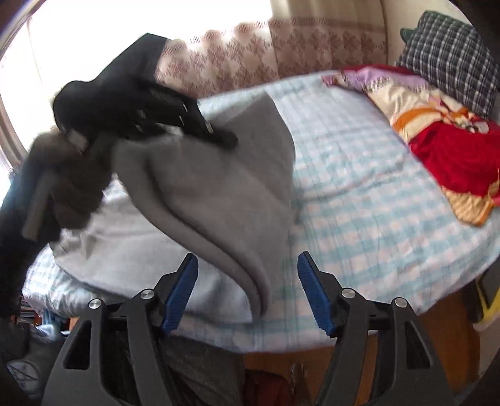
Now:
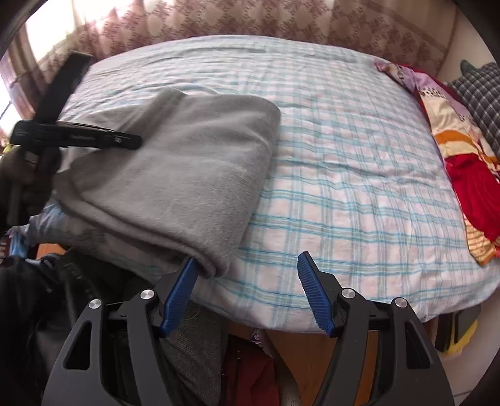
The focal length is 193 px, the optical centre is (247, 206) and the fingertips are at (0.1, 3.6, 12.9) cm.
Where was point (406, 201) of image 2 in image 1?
[369, 208]
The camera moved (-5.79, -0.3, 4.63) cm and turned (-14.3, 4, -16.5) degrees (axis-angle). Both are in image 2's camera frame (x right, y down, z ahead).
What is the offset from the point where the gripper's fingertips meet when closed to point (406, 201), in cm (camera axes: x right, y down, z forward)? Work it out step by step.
Match in image 1: (369, 208)
Lens distortion: too large to triangulate
Depth by eye: about 19.3 cm
Right of the camera: about 21.2 cm
Down from the camera: about -0.6 cm
From the fingertips = (right, down, depth) - fingertips = (21.2, -0.6, 19.3) - (0.1, 3.6, 12.9) = (21.1, -4.2, 6.4) cm
Between the fingers? no
